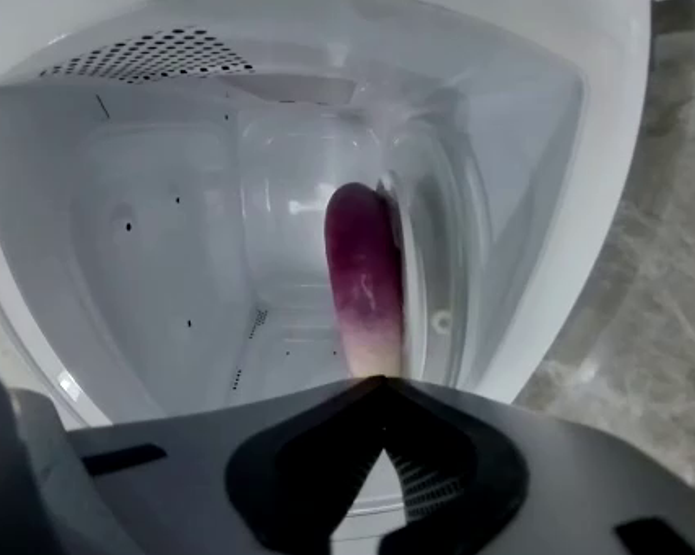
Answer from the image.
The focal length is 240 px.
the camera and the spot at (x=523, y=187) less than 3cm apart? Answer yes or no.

no

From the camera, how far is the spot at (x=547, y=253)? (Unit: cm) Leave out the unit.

5.4

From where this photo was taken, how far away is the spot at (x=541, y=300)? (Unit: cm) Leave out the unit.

6.3

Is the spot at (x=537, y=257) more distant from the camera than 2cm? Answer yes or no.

yes

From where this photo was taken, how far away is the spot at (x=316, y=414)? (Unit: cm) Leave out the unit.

7.7

